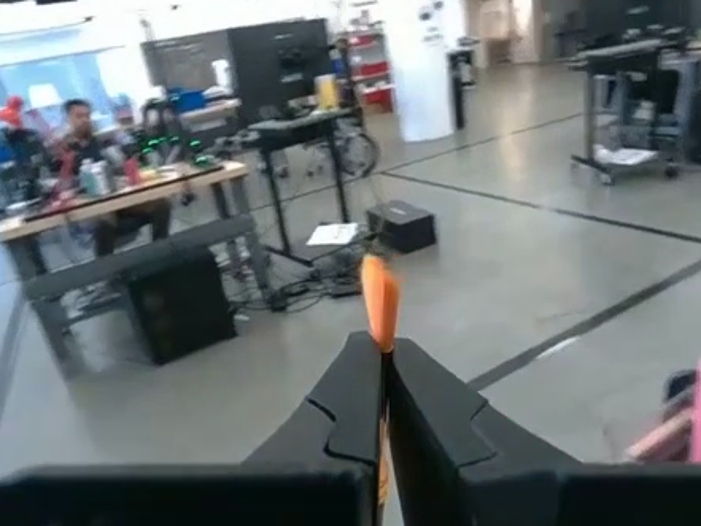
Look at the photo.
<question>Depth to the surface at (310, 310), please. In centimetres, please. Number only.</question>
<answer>290.3</answer>
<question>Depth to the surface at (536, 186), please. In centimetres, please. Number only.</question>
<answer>415.2</answer>
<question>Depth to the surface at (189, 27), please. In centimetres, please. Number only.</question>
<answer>471.7</answer>
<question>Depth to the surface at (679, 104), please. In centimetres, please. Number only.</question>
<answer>381.7</answer>
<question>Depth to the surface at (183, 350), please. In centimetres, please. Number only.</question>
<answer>264.0</answer>
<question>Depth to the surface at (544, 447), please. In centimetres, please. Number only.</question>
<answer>6.3</answer>
